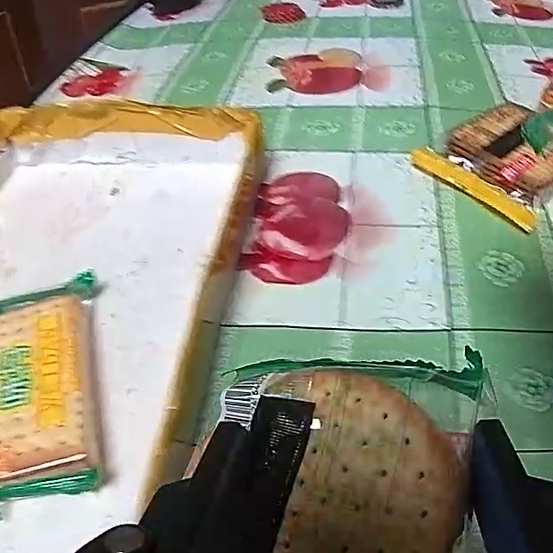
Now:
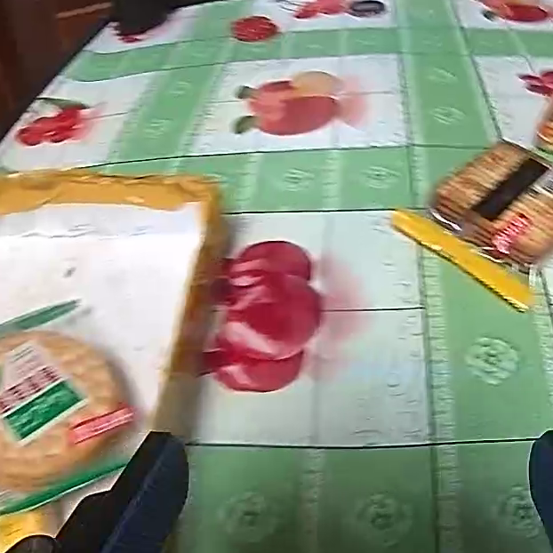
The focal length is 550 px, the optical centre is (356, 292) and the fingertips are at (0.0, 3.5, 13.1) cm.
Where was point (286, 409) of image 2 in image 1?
[316, 299]
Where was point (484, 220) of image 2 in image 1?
[493, 157]
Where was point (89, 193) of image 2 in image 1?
[139, 122]
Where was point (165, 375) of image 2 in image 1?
[207, 270]
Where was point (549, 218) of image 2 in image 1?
[551, 159]
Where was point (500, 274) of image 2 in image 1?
[507, 202]
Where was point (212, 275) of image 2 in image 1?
[251, 194]
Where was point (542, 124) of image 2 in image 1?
[545, 93]
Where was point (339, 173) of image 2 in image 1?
[363, 125]
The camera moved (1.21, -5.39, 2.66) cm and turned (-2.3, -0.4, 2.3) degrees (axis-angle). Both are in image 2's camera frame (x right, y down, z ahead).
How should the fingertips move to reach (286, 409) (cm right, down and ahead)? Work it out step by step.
In image 1: (316, 299)
Lens distortion: small
Without the rotation = (316, 299) rotated by (2.3, 0.4, -2.3) degrees = (320, 278)
Disparity in y = 278 - 409 = -131 px
Pixels from centre = 278 - 292 = -14 px
Depth = (focal length * move down - pixels from centre * move ahead) / disparity = (550 * (-5.39) - (-14) * 2.66) / (-131) = (-2964.5 - (-37.24)) / (-131) = -2927.26 / (-131) = 22.3 cm
Right of the camera: about -2.9 cm
Down from the camera: about 4.9 cm
Offset = (right, down, depth) - fingertips = (-2.9, 4.9, 22.3) - (0.0, 3.5, 13.1) = (-2.9, 1.4, 9.2) cm
If I closed now, would that point be between the fingertips? no
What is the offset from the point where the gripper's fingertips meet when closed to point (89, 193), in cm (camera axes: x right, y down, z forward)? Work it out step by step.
In image 1: (139, 122)
Lens distortion: too large to triangulate
Estimated depth: about 26.4 cm
Right of the camera: about -14.2 cm
Down from the camera: about -5.2 cm
Offset = (right, down, depth) - fingertips = (-14.2, -5.2, 26.4) - (0.0, 3.5, 13.1) = (-14.2, -8.7, 13.3) cm
If I closed now, would that point be between the fingertips? no
